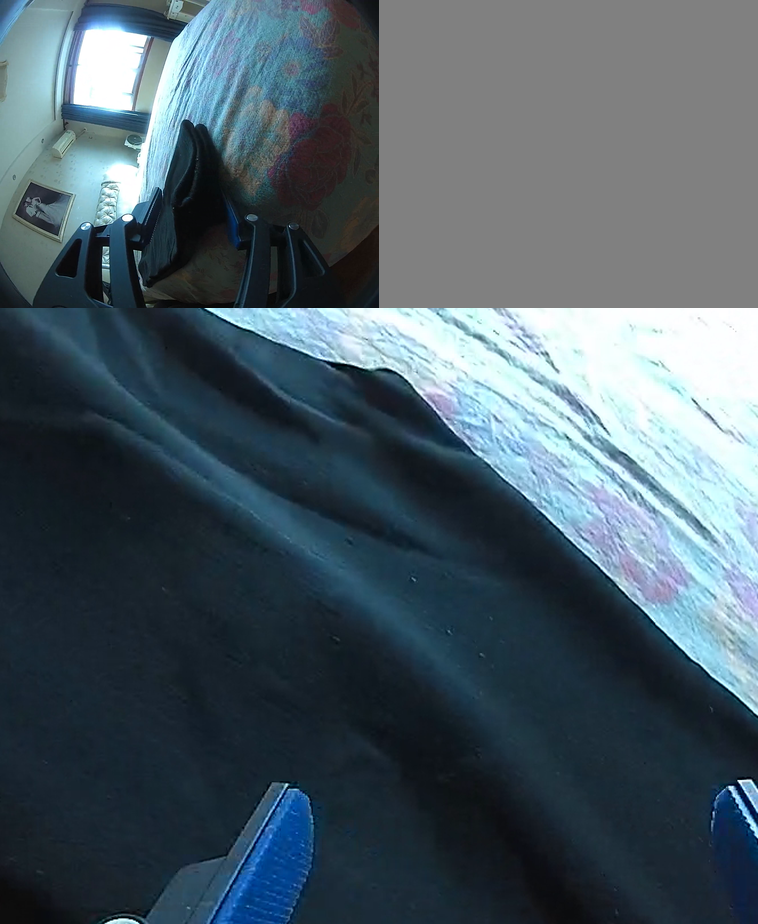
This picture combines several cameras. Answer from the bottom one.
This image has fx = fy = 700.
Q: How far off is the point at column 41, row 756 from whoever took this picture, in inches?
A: 6.1 in
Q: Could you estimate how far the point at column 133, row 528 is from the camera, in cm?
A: 19.9 cm
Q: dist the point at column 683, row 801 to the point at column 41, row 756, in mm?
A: 231 mm
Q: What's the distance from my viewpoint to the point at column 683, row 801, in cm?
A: 25.4 cm
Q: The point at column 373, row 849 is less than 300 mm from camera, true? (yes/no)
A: Yes
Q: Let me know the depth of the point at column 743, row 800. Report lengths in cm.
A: 9.5 cm
